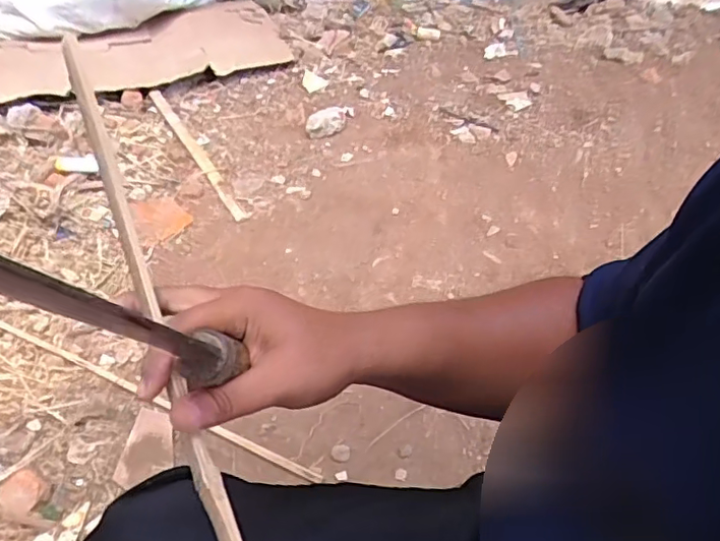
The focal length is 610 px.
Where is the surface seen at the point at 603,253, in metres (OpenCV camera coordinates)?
(0.483, -0.033, 1.200)

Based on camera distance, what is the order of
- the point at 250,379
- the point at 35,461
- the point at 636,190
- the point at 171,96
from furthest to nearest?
the point at 171,96, the point at 636,190, the point at 35,461, the point at 250,379

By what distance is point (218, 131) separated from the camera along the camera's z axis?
1.569 meters

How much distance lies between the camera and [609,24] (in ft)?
6.321

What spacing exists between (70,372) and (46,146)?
71.8cm

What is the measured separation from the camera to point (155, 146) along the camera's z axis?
4.978ft

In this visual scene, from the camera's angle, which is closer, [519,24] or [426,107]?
[426,107]

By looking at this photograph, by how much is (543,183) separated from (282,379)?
3.767ft

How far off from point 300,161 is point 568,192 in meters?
0.631

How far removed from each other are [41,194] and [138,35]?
0.717 metres

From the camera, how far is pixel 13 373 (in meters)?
1.023

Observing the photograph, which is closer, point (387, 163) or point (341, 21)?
point (387, 163)

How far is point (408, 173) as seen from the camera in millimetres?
1424

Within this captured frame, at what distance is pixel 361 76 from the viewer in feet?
5.893

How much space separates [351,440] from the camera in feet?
3.052

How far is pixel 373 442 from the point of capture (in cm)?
92.8

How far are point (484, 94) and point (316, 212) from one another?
2.121ft

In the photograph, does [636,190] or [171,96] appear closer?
[636,190]

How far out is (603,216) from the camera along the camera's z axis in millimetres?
1291

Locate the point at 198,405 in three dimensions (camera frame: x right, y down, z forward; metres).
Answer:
(-0.090, 0.075, 0.339)

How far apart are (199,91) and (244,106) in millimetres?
157

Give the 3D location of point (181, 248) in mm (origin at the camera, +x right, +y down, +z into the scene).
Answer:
(-385, -47, 1305)

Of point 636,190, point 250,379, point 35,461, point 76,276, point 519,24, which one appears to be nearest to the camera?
point 250,379
